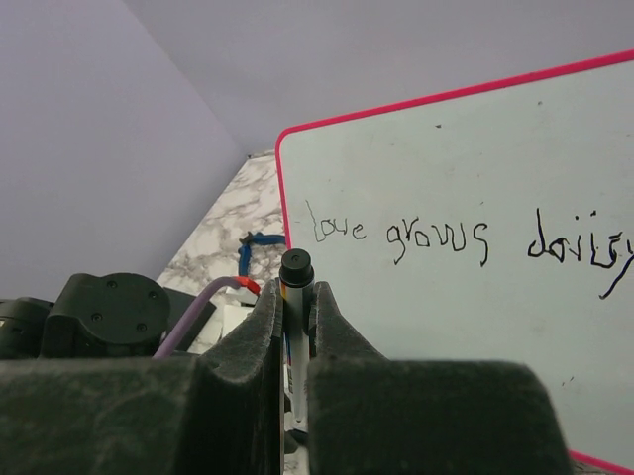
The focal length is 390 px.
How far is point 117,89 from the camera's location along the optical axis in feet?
2.674

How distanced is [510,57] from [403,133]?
0.413 meters

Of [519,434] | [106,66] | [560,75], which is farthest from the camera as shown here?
[106,66]

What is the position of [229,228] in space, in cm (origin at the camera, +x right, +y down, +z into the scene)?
(-19.6, -2.7, 83.6)

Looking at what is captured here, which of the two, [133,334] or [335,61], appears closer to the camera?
[133,334]

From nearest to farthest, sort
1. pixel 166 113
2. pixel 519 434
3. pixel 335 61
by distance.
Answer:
pixel 519 434, pixel 335 61, pixel 166 113

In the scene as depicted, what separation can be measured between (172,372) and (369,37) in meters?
0.739

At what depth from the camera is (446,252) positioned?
1.044ft

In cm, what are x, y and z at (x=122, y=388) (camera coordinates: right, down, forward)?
(-1.8, 1.3, 3.5)

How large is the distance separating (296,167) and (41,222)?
22.80 inches

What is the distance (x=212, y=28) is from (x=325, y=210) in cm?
60.9

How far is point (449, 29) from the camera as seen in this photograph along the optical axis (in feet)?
1.989

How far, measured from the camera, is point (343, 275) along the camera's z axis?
0.397m

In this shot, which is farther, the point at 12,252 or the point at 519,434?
the point at 12,252

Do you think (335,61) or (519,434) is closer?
(519,434)

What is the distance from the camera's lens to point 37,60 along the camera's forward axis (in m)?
0.705

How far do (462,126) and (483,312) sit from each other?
0.146 metres

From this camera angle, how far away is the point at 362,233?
0.370 m

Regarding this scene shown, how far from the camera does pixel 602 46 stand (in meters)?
0.539

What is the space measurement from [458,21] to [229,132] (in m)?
0.647

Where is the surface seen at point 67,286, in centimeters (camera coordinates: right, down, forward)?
(-16.5, 3.0, 25.2)

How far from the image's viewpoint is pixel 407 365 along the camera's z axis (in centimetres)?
3.7

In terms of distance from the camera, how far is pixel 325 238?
40.2 centimetres
